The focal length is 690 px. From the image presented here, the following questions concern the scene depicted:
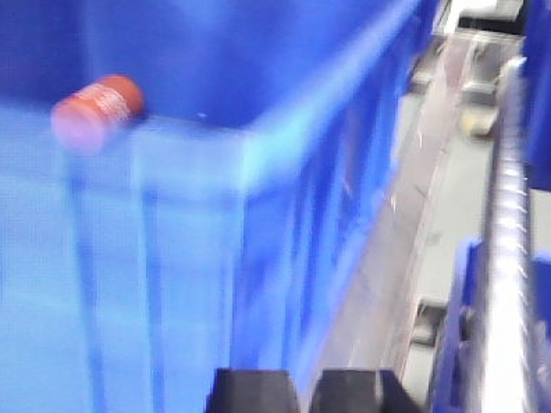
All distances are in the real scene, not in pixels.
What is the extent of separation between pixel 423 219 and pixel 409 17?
0.14 m

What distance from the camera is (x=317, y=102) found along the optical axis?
0.26 m

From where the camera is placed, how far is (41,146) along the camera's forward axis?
217mm

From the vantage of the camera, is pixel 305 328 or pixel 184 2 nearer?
pixel 305 328

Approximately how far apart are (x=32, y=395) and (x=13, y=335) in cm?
3.1

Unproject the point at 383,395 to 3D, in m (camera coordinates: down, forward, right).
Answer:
(0.029, 0.104, 0.016)

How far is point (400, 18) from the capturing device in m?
0.42

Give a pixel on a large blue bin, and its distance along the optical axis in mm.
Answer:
(278, 131), 226 mm

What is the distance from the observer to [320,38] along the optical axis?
0.59m

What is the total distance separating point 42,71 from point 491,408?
445 millimetres

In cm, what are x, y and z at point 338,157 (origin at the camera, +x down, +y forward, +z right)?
(-2.4, 34.2, 3.1)

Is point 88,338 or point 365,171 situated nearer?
point 88,338

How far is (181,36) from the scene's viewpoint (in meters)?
0.63

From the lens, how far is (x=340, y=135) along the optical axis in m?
0.33

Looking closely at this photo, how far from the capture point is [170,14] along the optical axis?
0.62 meters

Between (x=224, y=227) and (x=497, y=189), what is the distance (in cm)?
45.0

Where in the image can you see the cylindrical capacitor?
(98, 111)

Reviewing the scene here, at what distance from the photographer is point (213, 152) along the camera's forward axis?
0.684ft

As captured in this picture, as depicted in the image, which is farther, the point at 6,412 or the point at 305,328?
the point at 305,328
